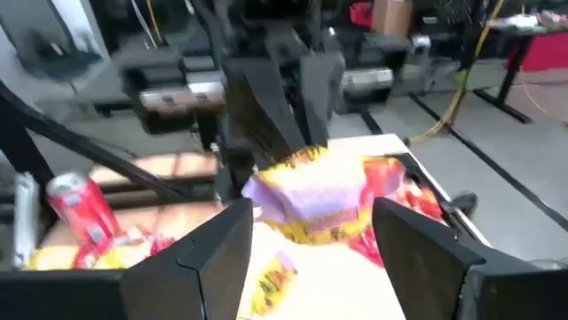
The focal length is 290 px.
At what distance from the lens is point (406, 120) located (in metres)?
2.64

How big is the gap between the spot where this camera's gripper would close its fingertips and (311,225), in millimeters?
13

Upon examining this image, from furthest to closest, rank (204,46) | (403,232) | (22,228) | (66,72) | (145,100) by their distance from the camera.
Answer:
(66,72)
(204,46)
(22,228)
(145,100)
(403,232)

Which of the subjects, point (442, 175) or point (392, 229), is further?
point (442, 175)

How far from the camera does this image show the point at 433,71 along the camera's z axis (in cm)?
311.7

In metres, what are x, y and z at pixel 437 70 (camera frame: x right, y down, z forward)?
(1.600, -0.968, 3.103)

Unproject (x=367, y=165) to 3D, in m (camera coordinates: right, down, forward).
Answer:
(0.034, 0.002, 0.126)

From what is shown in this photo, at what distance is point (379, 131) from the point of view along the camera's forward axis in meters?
2.48

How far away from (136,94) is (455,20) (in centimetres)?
237.9

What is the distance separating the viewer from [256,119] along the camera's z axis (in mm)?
168

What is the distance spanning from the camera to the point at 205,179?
2.017 feet

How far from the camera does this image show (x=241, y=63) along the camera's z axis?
6.44 inches

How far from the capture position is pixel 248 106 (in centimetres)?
16.8

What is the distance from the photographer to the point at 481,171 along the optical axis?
203.3cm

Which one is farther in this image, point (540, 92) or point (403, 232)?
point (540, 92)

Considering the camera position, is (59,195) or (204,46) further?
(204,46)

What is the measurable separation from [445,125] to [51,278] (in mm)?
2848

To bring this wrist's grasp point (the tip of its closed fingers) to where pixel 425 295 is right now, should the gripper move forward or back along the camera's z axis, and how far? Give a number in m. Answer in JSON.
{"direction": "back", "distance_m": 0.036}

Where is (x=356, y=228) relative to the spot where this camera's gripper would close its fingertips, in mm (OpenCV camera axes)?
(18, 11, 14)

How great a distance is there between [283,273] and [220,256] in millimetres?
369

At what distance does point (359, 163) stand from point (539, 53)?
435.2 cm

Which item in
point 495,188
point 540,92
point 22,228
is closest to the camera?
point 22,228

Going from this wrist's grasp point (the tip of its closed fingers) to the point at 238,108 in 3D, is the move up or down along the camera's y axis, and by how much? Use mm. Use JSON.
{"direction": "up", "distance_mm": 50}

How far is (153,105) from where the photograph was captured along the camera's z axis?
175 mm

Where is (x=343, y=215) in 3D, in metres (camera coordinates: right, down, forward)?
(0.023, 0.023, 0.120)

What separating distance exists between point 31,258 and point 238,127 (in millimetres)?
528

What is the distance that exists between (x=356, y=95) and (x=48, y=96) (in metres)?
3.21
